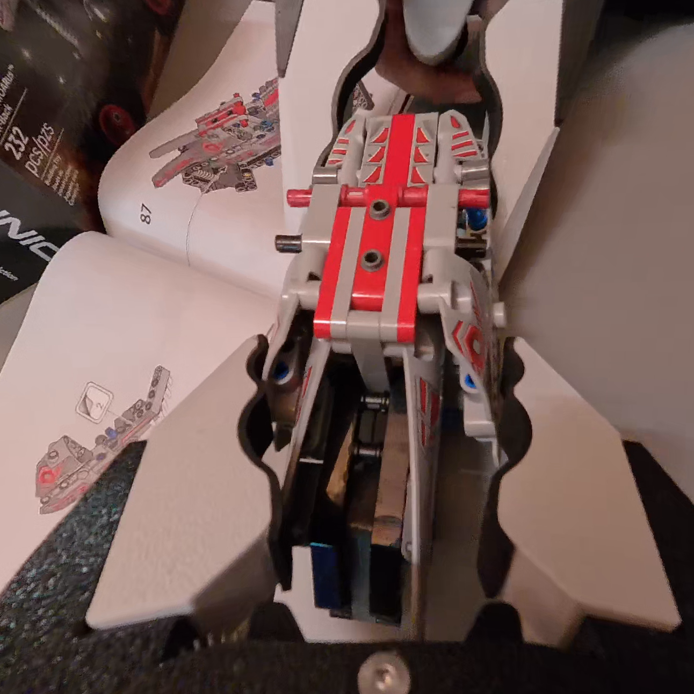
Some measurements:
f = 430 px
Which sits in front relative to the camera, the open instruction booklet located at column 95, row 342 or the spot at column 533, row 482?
the spot at column 533, row 482
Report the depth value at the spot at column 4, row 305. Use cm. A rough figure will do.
26 centimeters
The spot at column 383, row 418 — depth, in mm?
123 millimeters
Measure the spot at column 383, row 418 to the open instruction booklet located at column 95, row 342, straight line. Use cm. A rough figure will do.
17 centimeters
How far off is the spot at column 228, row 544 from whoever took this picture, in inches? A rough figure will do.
3 inches
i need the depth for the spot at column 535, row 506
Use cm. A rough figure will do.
7 centimeters
